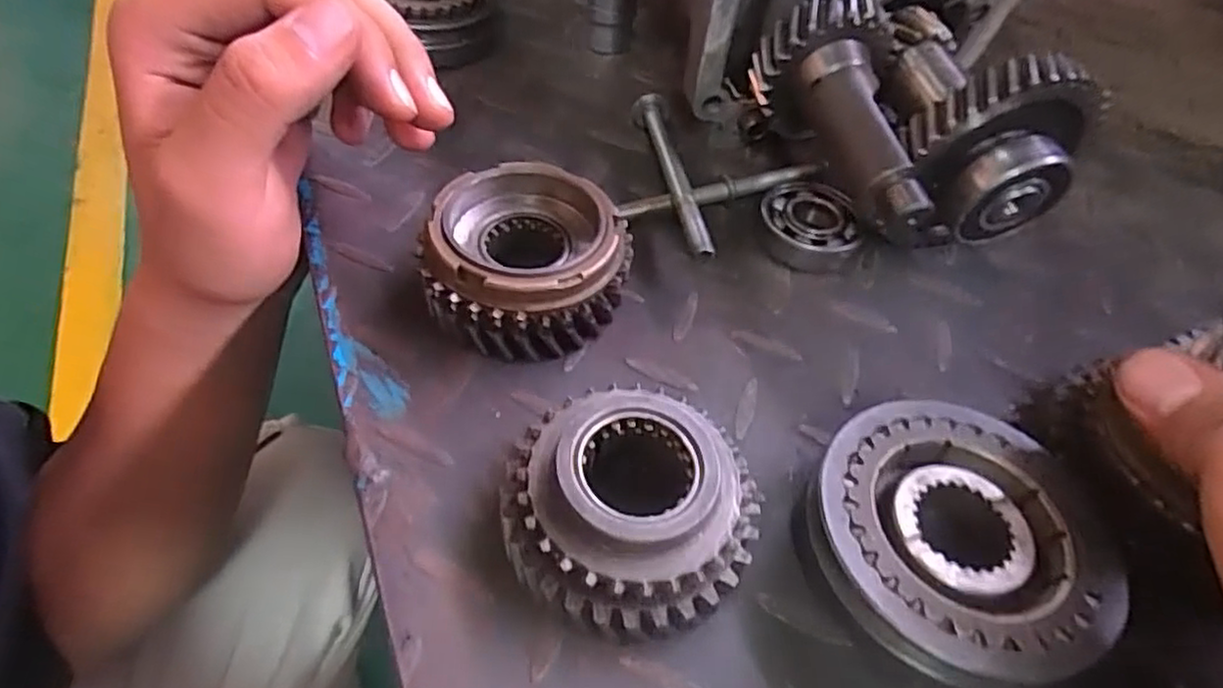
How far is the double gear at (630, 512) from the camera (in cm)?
17.0
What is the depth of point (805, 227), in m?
0.252
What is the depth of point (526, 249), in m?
0.206
